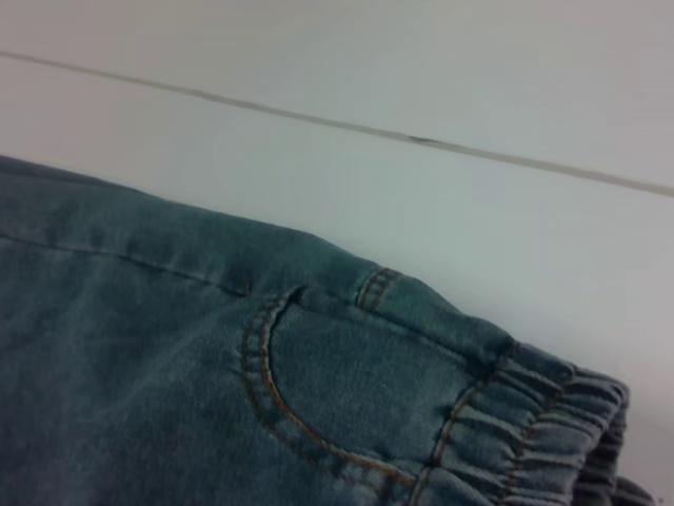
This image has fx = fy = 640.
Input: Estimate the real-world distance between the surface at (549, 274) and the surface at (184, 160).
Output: 204 mm
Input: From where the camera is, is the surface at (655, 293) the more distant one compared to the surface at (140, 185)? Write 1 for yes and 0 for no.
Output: 0
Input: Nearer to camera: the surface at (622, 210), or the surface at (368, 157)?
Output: The surface at (622, 210)
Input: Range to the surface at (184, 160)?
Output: 357 mm
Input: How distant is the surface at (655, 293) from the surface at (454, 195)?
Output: 98 mm
